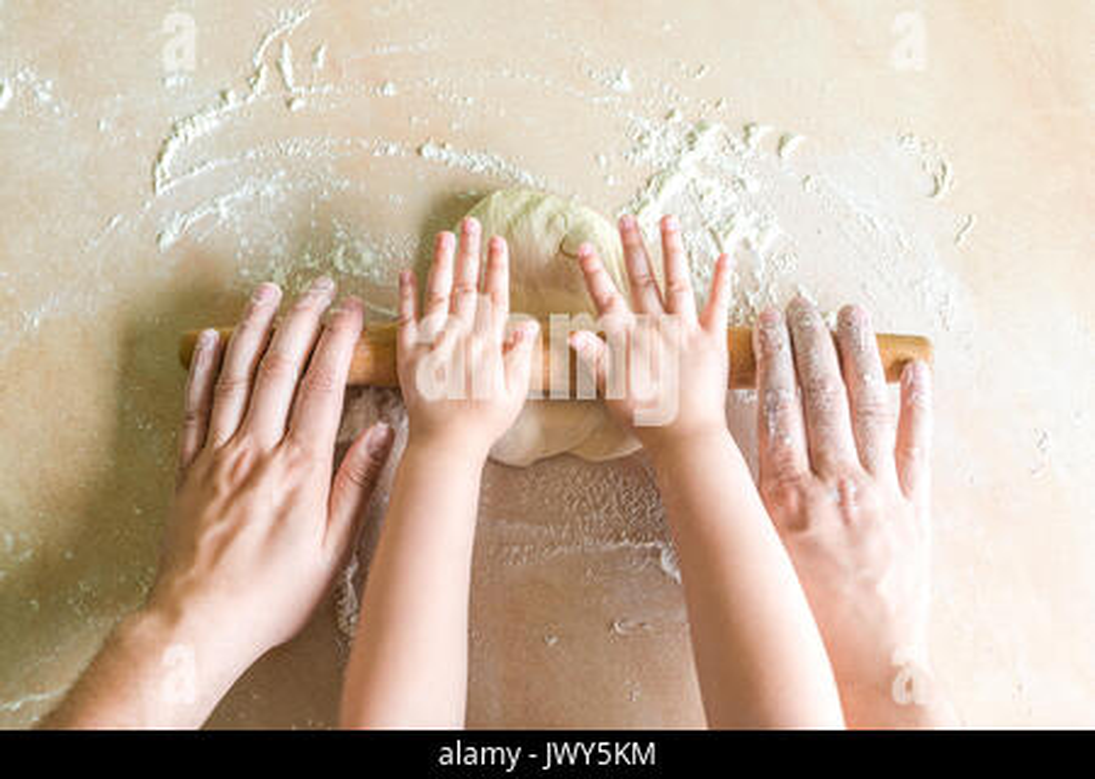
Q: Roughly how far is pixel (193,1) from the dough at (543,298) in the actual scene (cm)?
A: 27.1 centimeters
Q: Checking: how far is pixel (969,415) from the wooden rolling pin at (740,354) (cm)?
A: 13.9 centimeters
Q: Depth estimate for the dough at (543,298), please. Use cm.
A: 53.5 centimeters
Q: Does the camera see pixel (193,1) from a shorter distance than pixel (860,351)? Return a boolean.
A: false
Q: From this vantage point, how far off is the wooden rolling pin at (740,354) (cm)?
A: 51.7 centimeters
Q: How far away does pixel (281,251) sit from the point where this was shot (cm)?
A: 56.1 centimeters
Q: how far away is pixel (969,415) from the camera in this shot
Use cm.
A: 56.0 centimeters
